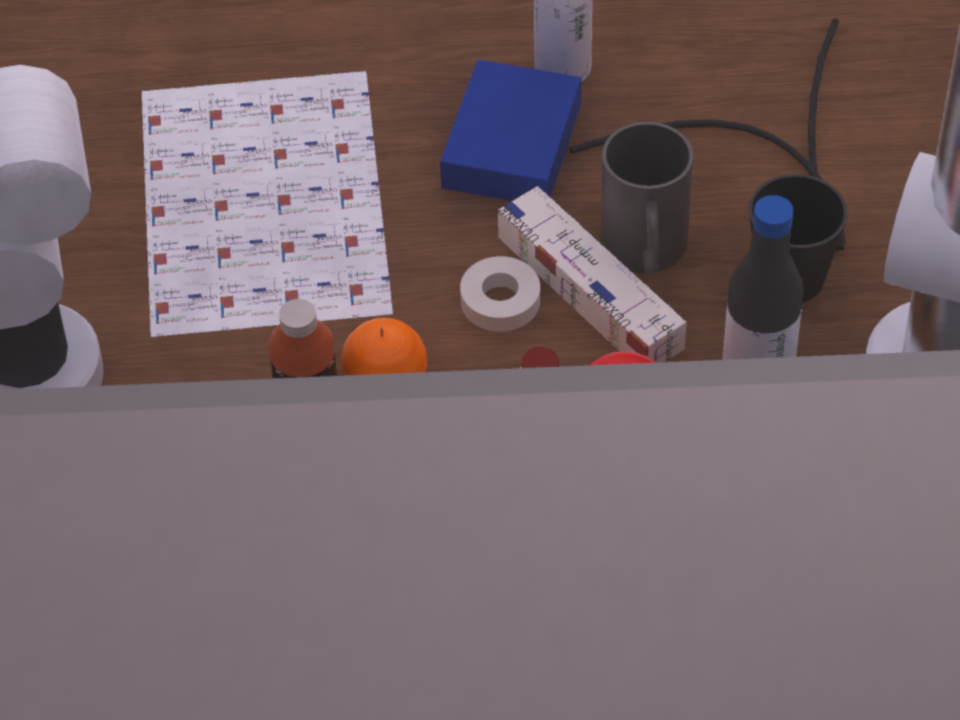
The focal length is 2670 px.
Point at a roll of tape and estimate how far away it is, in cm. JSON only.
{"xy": [500, 310], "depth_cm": 229.6}
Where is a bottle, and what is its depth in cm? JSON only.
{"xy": [765, 289], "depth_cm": 212.1}
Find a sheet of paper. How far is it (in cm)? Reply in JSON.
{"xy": [262, 203], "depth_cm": 240.4}
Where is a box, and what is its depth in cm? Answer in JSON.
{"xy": [590, 278], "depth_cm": 229.2}
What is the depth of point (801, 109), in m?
2.463
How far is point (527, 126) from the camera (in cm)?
240.6
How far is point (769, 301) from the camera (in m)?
2.126
